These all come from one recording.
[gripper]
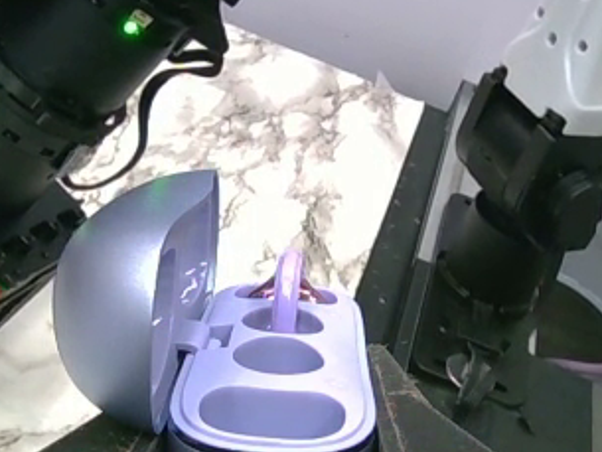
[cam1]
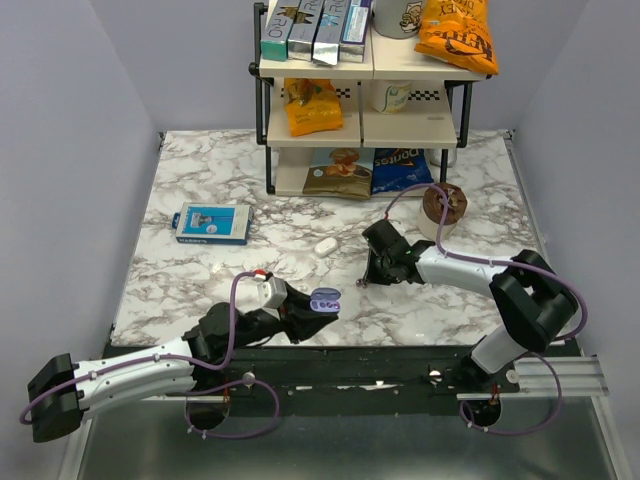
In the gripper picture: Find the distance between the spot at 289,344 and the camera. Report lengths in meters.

0.117m

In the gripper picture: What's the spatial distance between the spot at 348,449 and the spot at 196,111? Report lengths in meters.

0.520m

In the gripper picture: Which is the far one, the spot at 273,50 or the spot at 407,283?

The spot at 273,50

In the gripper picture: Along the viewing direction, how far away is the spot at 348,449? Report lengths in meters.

0.093m

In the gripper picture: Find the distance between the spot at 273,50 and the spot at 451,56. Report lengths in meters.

0.171m

